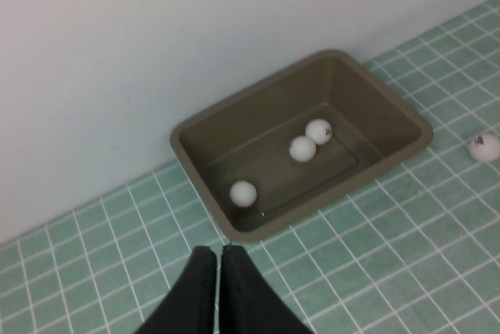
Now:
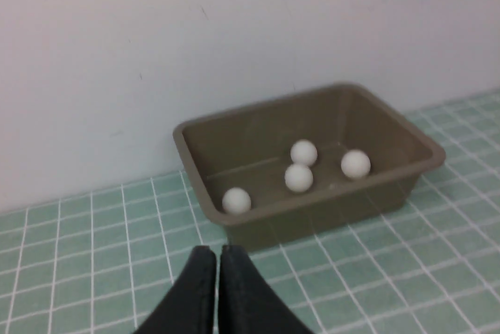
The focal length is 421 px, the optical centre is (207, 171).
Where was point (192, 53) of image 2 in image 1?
[176, 62]
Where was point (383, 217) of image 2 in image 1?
[376, 181]
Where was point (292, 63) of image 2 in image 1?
[273, 40]
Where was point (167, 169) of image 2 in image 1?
[167, 159]
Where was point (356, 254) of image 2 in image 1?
[357, 223]
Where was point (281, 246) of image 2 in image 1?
[290, 227]
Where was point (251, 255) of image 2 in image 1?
[264, 241]
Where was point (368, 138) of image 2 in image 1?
[355, 102]
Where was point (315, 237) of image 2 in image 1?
[319, 212]
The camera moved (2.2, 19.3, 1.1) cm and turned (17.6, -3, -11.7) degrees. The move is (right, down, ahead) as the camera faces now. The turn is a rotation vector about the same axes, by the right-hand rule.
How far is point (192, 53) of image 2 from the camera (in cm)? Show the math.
Same point in image 1: (176, 62)
Lens distortion: small
With the camera's turn undone = (176, 62) rotated by (-17.6, 3, 11.7) degrees = (208, 191)
Shift in y = 191 − 53 = 138 px
Pixels from centre = 191 − 171 = 20 px
Depth = (focal length × move down − pixels from centre × move ahead) / shift = (421 × 19.3 − 20 × 1.1) / 138 = (8125.3 − 22) / 138 = 8103.3 / 138 = 58.7 cm
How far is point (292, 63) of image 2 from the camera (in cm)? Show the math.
Same point in image 1: (273, 40)
Lens distortion: small
With the camera's turn undone = (273, 40) rotated by (-17.6, 3, 11.7) degrees = (304, 189)
Shift in y = 189 − 63 = 126 px
Pixels from centre = 189 − 171 = 18 px
Depth = (focal length × move down − pixels from centre × move ahead) / shift = (421 × 19.3 − 18 × 1.1) / 126 = (8125.3 − 19.8) / 126 = 8105.5 / 126 = 64.3 cm
